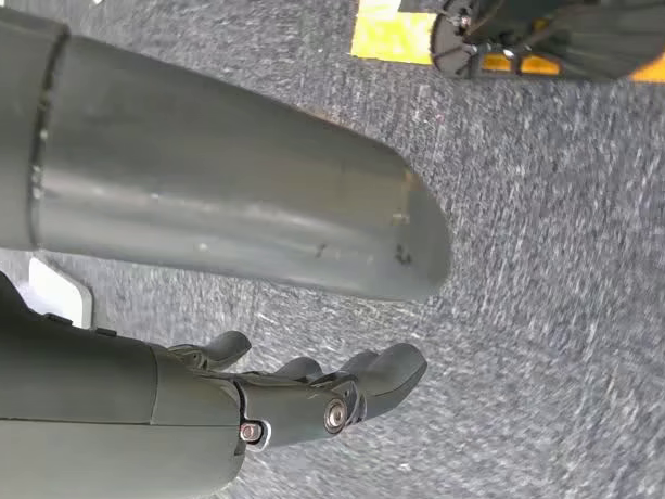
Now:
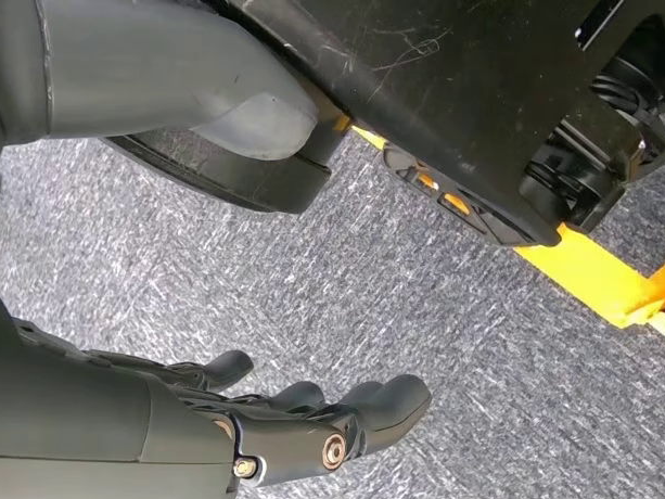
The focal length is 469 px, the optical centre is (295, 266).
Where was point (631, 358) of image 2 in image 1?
out of view
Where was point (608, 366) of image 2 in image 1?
out of view
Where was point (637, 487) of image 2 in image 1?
out of view
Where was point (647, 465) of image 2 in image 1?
out of view
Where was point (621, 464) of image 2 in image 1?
out of view
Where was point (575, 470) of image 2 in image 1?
out of view
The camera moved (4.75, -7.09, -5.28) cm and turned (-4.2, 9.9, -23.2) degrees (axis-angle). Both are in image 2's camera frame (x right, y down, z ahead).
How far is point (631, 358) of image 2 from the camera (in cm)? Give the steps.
Same point in image 1: out of view, so can't triangulate
Estimated depth ≈ 49.9 cm
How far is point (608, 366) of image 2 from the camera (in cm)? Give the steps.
Same point in image 1: out of view, so can't triangulate
Estimated depth ≈ 51.2 cm
